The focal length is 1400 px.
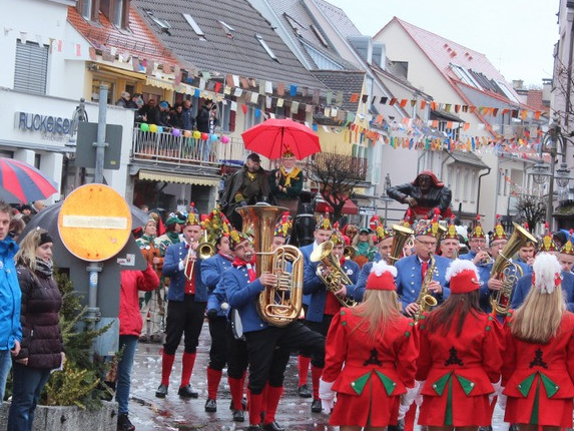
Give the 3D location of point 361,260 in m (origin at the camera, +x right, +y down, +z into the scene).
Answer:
(0.88, 0.53, 16.63)

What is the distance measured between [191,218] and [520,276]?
416cm

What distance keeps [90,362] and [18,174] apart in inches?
301

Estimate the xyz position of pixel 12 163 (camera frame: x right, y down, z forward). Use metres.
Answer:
(-3.71, -0.70, 18.85)

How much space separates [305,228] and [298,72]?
41417 mm

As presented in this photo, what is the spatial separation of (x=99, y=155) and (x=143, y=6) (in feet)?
115

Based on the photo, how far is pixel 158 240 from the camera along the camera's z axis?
62.3 feet

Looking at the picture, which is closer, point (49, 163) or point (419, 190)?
point (419, 190)

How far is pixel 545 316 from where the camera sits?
9.22 metres

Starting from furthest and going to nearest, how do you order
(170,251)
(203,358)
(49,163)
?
(49,163) > (203,358) > (170,251)

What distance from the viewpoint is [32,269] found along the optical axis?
1021cm

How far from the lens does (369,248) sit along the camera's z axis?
21828 millimetres

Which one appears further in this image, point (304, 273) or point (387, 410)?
point (304, 273)

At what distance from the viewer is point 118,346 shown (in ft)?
41.2

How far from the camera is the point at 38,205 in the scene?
2566cm

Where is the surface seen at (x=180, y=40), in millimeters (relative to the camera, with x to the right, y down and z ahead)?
(-3668, -6031, 48363)

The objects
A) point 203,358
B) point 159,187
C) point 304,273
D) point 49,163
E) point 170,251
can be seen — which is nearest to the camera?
point 304,273

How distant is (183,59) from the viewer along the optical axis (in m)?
47.2

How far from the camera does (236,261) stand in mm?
13150

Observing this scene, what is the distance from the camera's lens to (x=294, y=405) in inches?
595

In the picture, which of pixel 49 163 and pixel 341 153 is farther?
pixel 341 153

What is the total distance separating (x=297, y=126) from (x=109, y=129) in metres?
3.98

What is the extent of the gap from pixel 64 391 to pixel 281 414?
372 centimetres
